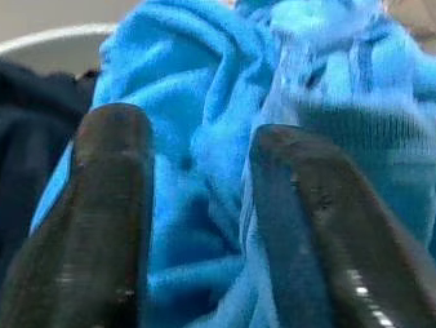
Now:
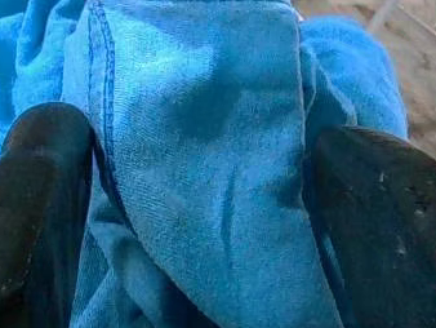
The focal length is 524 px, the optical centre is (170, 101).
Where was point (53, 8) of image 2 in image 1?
[242, 74]
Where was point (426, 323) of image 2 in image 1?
on the gripper
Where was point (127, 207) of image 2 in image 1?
hidden
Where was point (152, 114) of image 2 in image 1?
hidden
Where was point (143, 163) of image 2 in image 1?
hidden
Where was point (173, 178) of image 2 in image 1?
hidden
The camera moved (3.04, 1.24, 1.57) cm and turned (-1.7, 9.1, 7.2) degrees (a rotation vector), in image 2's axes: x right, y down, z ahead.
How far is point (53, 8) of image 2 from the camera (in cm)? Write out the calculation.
Same point in image 1: (242, 74)
Lens distortion: small
With the camera's turn undone = (242, 74) rotated by (1.7, -9.1, -7.2) degrees = (154, 55)
Parallax in x = 154 - 53 = 101 px
Pixels from centre = 154 - 170 = -16 px
Depth = (focal length * move right - pixels from centre * move ahead) / parallax = (524 * 3.04 - (-16) * 1.57) / 101 = (1592.96 - (-25.12)) / 101 = 1618.08 / 101 = 16.0 cm
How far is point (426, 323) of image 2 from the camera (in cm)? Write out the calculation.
Same point in image 1: it moves with the camera, so can't triangulate
Depth ≈ 6.2 cm
